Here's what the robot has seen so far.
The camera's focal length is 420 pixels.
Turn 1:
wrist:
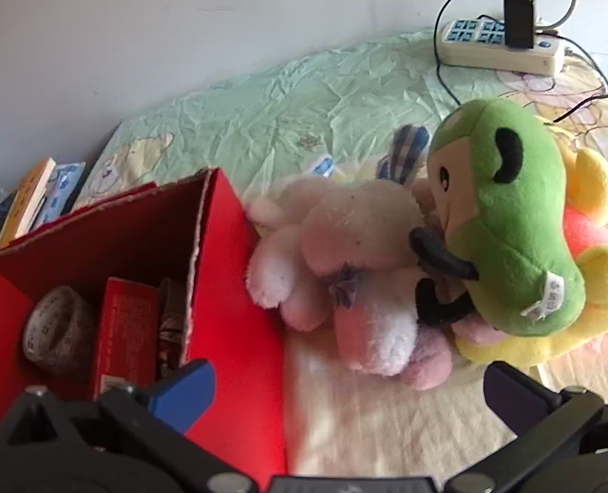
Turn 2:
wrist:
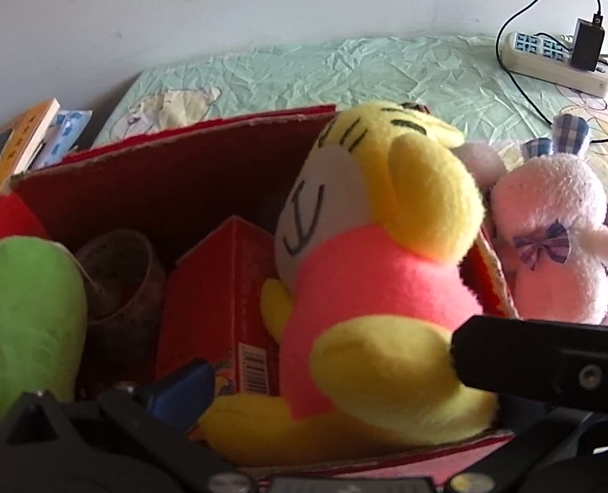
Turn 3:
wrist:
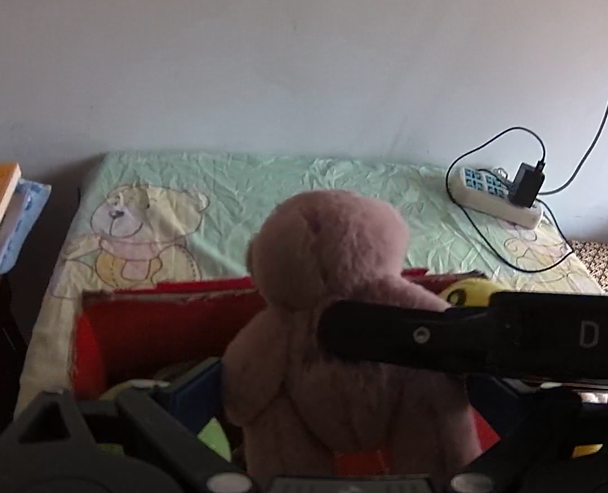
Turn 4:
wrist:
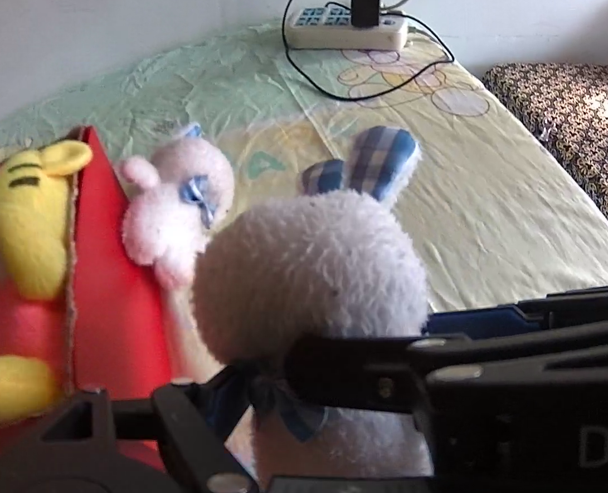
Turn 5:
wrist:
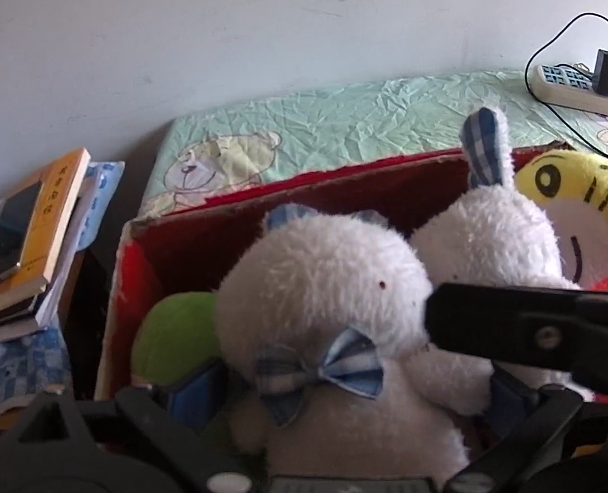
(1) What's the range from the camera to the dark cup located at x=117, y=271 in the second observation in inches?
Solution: 11.6 inches
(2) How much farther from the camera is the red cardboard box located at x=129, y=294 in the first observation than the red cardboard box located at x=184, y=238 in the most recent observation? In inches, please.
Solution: 2.5 inches
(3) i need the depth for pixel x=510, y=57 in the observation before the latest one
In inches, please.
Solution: 29.6 inches
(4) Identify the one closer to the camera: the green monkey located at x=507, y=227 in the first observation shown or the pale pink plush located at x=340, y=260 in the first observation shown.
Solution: the green monkey
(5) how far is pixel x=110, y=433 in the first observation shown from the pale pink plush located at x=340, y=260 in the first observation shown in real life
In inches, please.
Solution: 6.8 inches
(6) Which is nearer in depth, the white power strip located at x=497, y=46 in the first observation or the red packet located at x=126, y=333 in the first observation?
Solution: the red packet
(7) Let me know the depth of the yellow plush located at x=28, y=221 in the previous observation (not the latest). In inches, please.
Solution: 6.0 inches
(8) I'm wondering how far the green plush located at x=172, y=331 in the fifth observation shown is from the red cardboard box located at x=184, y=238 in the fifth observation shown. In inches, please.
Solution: 3.4 inches
